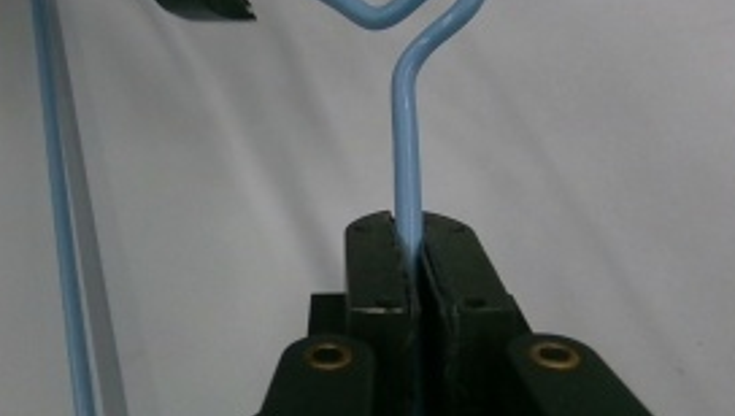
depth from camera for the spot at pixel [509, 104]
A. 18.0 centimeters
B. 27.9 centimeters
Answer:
A
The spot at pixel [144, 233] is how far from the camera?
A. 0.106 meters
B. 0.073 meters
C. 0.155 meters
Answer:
C
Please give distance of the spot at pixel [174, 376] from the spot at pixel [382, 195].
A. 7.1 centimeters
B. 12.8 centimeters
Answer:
A
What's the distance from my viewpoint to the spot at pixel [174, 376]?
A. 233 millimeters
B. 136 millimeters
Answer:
B
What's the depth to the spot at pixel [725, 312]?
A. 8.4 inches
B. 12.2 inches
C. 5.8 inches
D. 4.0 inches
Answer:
C
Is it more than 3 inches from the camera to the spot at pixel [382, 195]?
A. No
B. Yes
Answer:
B
